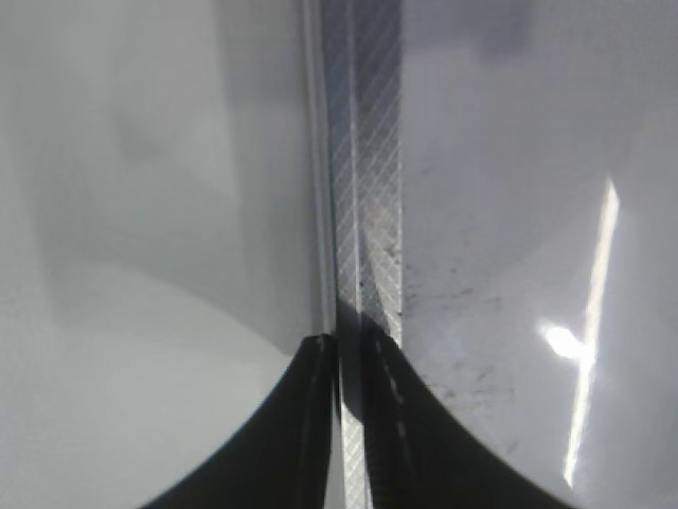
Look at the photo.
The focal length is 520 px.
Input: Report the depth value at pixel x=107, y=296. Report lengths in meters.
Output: 0.107 meters
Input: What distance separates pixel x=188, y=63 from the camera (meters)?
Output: 0.096 meters
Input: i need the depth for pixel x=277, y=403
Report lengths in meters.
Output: 0.087 meters
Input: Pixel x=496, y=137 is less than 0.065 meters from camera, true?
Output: no
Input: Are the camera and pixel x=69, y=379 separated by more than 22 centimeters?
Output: no
